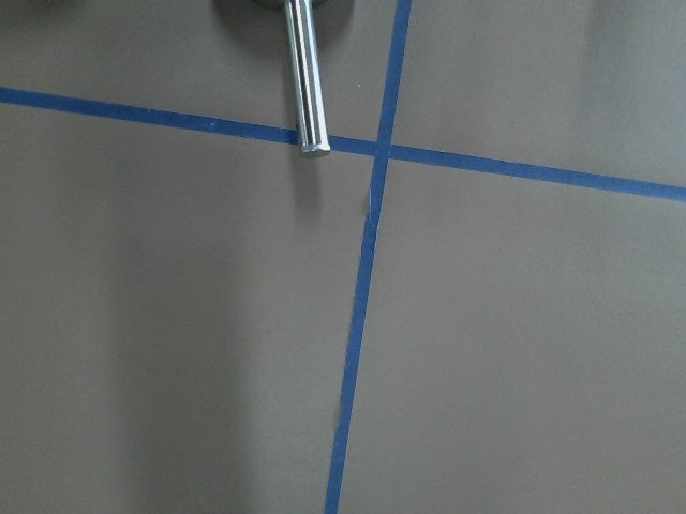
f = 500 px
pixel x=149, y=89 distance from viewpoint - 0.335 m
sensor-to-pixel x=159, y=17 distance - 0.332 m
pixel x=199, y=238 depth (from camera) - 0.345 m
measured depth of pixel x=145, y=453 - 0.354 m
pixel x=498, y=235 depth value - 0.358 m
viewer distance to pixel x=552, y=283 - 0.363 m
